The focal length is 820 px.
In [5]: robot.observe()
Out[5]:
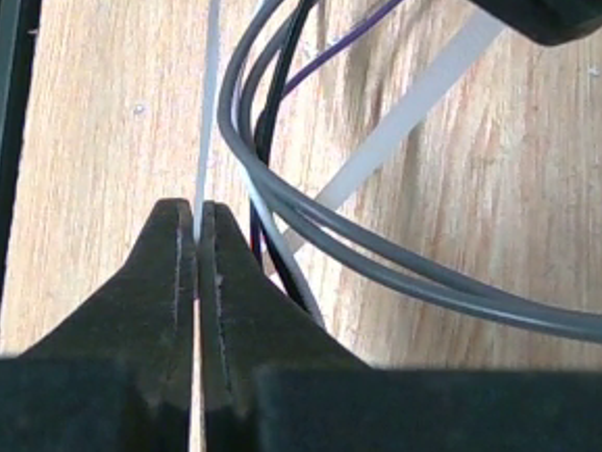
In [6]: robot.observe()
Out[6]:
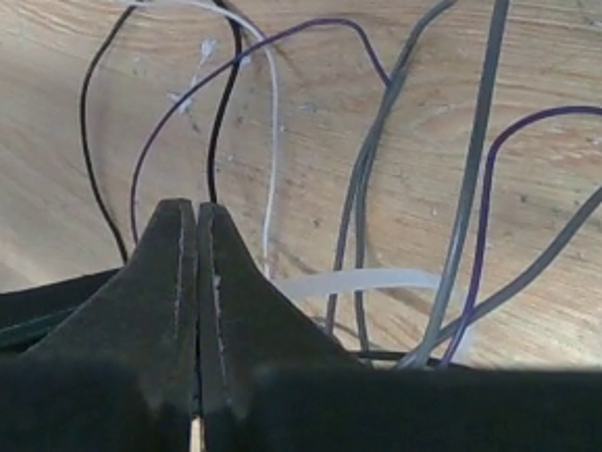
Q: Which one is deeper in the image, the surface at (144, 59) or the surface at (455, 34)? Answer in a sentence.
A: The farther one is the surface at (144, 59).
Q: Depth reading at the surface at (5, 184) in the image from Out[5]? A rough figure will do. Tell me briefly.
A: Depth: 9 inches.
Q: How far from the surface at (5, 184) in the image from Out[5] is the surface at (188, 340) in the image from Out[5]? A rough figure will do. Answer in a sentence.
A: I get 6 inches.
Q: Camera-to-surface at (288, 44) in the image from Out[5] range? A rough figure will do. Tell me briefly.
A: Maybe 7 inches.
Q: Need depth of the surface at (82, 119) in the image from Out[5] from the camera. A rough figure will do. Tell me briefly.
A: Approximately 9 inches.
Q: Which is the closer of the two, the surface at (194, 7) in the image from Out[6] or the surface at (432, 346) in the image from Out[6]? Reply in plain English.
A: The surface at (432, 346) in the image from Out[6], I think.
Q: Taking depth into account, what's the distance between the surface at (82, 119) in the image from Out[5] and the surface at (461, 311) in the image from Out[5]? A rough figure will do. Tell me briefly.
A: About 5 inches.
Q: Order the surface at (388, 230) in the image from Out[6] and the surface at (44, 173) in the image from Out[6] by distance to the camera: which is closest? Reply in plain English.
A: The surface at (388, 230) in the image from Out[6], it seems.
